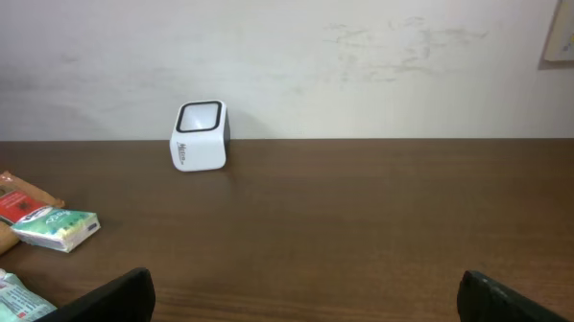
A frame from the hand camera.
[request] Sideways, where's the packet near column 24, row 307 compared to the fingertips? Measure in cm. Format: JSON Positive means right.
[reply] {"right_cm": -25}
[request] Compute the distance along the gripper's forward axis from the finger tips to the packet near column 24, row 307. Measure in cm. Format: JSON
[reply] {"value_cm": 12}
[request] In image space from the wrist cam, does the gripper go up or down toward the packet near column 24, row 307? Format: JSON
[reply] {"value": "down"}
